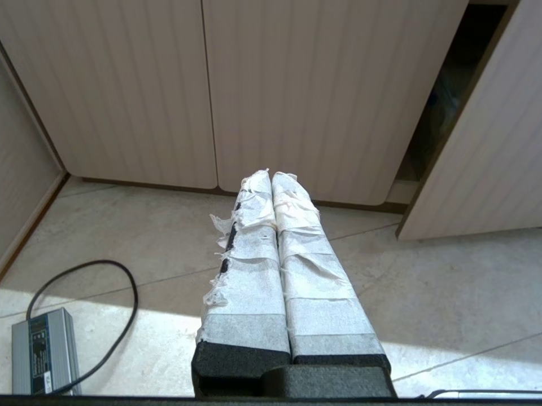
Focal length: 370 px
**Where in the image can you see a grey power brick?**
42,352

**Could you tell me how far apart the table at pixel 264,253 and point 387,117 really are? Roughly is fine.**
No table in view

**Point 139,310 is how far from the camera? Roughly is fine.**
Roughly 80 cm

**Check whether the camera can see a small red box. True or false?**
False

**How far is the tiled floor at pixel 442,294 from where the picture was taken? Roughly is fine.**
Roughly 87 cm

